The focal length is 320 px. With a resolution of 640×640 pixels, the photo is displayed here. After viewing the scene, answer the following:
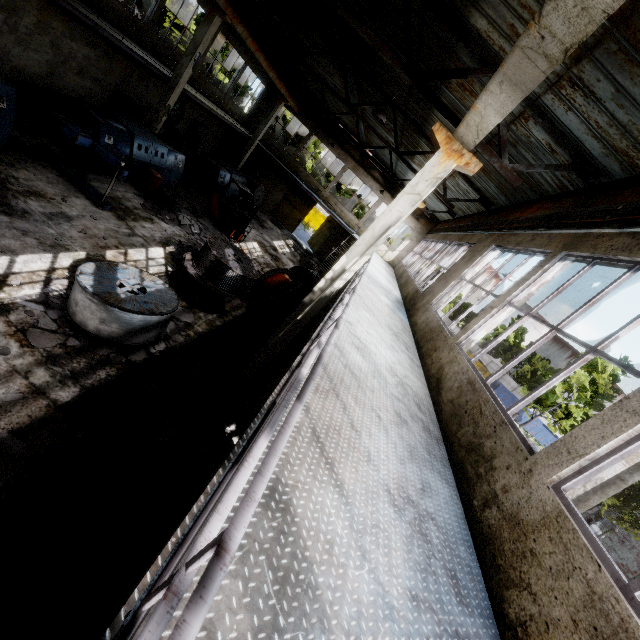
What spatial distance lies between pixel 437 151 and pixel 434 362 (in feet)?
14.3

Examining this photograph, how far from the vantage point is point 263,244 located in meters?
21.0

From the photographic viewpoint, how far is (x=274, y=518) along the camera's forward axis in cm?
183

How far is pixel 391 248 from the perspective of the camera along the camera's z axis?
51.4 meters

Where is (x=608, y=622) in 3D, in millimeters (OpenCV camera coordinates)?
(1835, 1924, 2035)

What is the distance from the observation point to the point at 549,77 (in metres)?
5.87

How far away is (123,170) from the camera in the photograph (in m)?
10.0

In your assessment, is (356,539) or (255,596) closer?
(255,596)

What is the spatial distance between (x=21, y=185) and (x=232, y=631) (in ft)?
38.9

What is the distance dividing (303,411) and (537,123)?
27.6ft

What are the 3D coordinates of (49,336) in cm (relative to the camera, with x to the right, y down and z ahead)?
(-522, 32, 618)

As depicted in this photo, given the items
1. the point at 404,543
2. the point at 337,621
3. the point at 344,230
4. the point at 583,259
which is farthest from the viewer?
the point at 344,230

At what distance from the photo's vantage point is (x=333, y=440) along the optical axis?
2793 millimetres

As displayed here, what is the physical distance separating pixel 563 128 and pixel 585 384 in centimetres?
2583

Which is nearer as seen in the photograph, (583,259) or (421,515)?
(421,515)

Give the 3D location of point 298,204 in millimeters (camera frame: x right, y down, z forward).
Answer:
(-1966, -10563, 29266)

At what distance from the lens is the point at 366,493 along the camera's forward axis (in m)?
2.57

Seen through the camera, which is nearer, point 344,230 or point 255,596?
point 255,596

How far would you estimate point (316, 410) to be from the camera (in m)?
2.95

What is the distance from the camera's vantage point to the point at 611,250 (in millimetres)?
4914

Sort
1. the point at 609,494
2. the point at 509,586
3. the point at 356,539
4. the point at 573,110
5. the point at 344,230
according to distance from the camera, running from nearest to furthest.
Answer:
1. the point at 356,539
2. the point at 509,586
3. the point at 573,110
4. the point at 609,494
5. the point at 344,230

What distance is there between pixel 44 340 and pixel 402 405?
21.7 ft

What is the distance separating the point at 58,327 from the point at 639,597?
871cm
